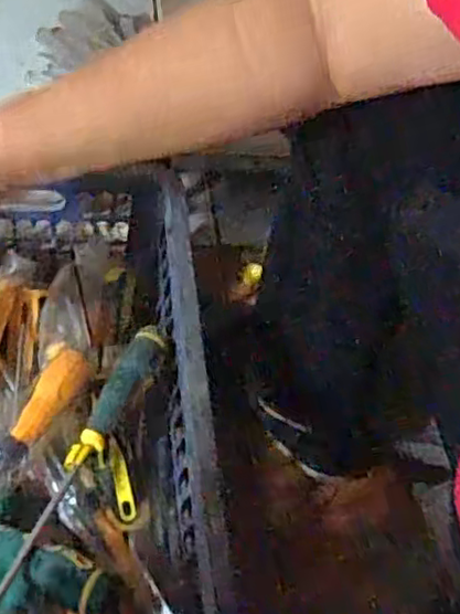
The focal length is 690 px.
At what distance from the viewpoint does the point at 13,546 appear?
484mm

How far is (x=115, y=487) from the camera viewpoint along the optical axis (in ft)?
1.765

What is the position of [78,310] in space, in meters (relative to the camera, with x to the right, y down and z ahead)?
(-0.133, 0.002, 0.592)

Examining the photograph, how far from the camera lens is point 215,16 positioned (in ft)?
1.172

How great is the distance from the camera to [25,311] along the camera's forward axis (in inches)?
22.33

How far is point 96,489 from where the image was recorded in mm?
534

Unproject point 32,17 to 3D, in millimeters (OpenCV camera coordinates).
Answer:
(-247, -363, 798)

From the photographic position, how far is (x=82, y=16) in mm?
809

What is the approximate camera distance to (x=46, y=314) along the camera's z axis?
57.7 centimetres

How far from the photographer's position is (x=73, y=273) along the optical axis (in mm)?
599

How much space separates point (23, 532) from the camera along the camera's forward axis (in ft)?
1.583

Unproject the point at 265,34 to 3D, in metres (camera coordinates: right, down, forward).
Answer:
(0.018, -0.145, 0.358)
